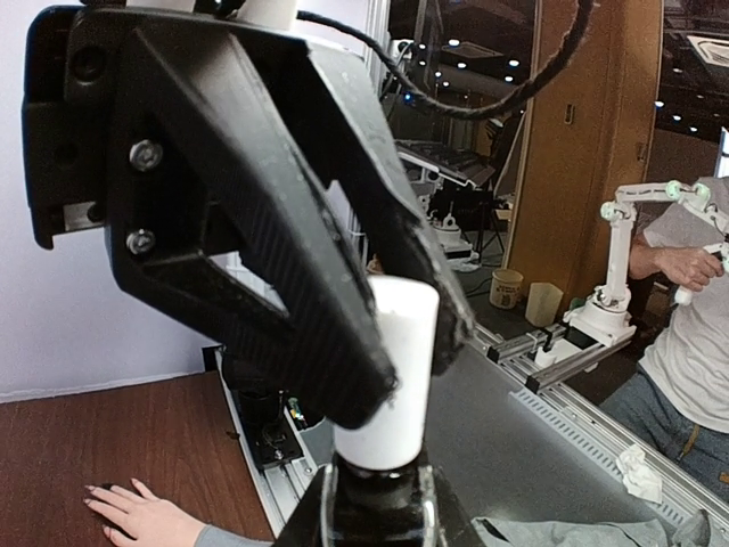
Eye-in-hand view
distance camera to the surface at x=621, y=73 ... 1.84 meters.
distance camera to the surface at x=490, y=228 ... 4.01 meters.
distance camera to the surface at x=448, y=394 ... 0.64 meters.
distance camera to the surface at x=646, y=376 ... 0.77 meters.
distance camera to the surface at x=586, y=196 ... 2.27 meters.
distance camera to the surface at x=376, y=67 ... 0.61 meters.
